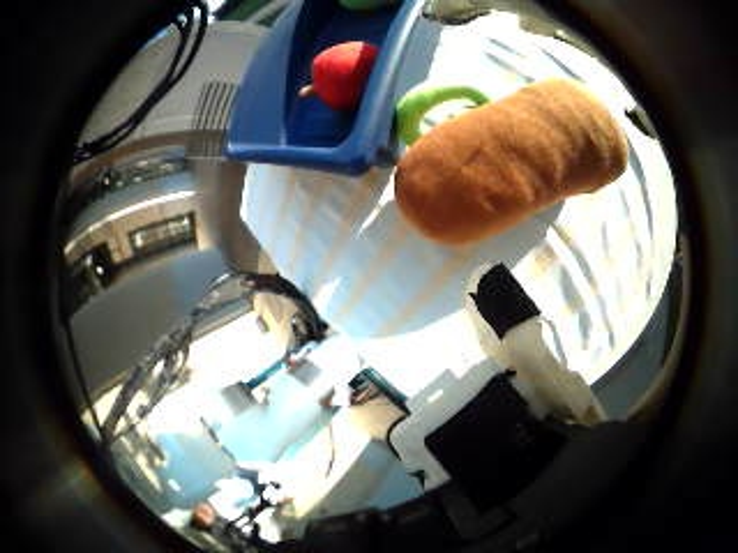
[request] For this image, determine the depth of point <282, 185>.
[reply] 26.9 centimeters
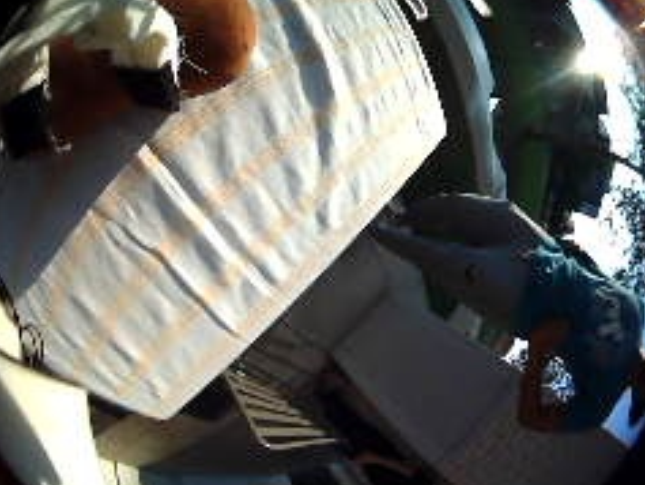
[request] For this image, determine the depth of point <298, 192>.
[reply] 21.2 centimeters
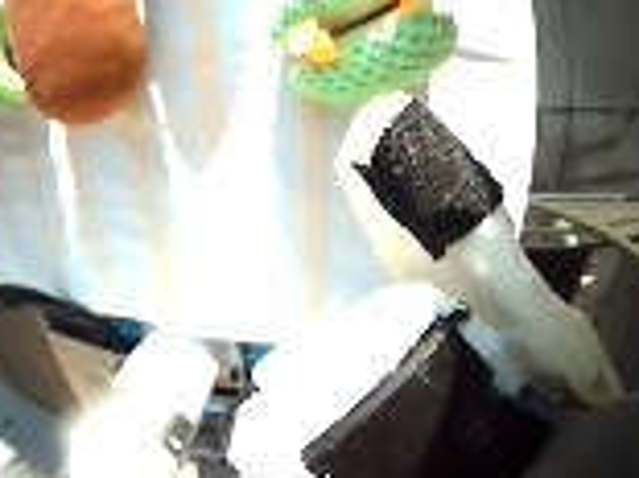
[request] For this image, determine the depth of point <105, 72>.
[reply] 11.9 centimeters
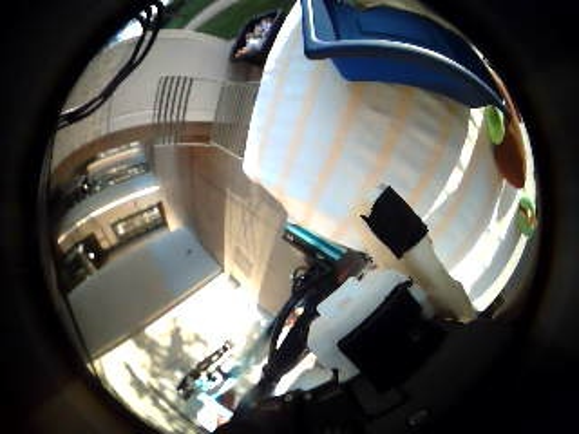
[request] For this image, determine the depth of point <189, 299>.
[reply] 215.1 centimeters
